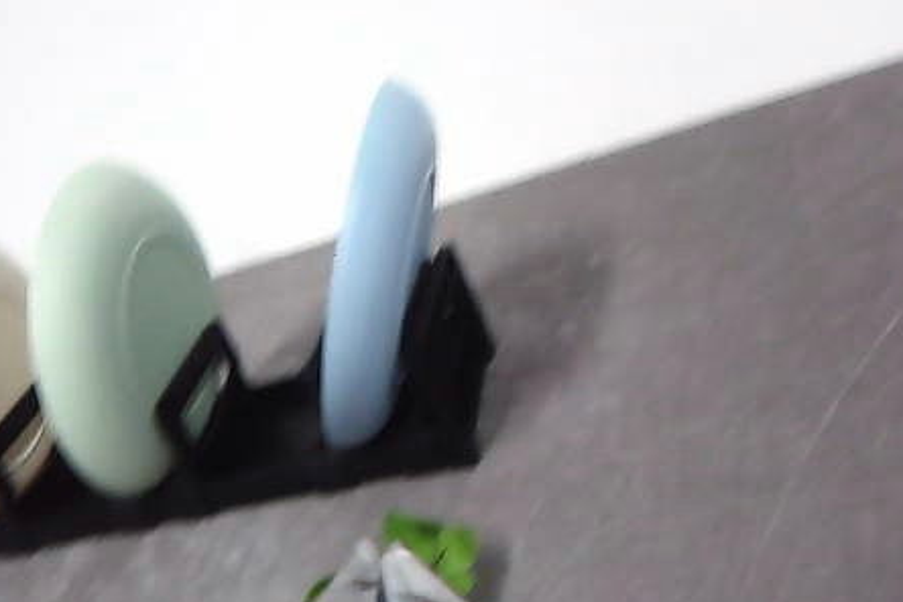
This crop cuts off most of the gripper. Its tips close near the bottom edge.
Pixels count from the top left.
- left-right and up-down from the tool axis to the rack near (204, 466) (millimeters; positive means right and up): [-105, -164]
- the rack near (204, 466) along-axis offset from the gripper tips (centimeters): 38.0
